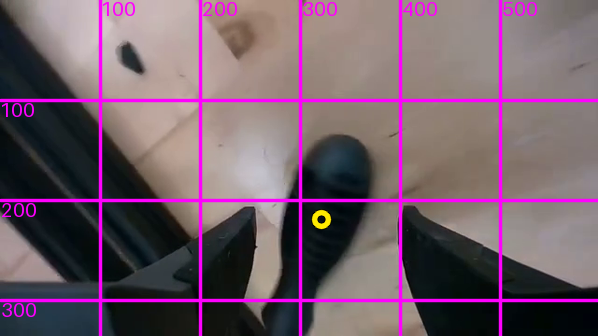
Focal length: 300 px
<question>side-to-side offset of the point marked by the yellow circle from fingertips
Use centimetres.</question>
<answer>Left by 0.2 centimetres</answer>
